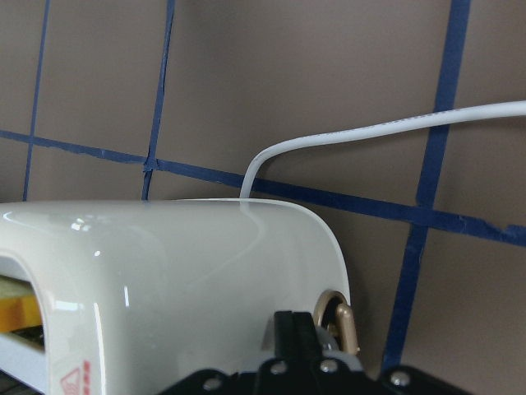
Sideways adjustment for the lever knob at pixel (339, 324)? I need it in mm. Number only. Positive means right.
25
Checking: how far is the lever knob at pixel (339, 324) from my camera right now? I need it in mm. Number only.
192
